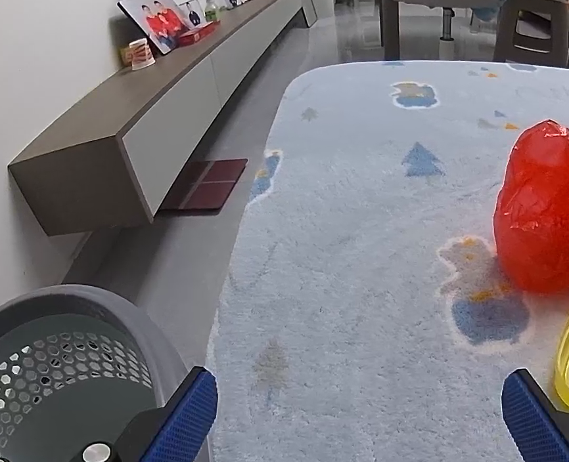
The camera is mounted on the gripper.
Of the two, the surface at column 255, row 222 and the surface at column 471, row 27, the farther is the surface at column 471, row 27.
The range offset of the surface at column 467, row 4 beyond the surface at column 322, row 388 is 0.783 meters.
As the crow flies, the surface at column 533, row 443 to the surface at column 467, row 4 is 1.242 meters.
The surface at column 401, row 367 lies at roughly 0.185 meters from the camera.
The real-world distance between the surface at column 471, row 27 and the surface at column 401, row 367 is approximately 3.016 meters.
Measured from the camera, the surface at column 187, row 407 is 0.096 meters away.
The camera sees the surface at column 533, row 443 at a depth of 0.074 meters.
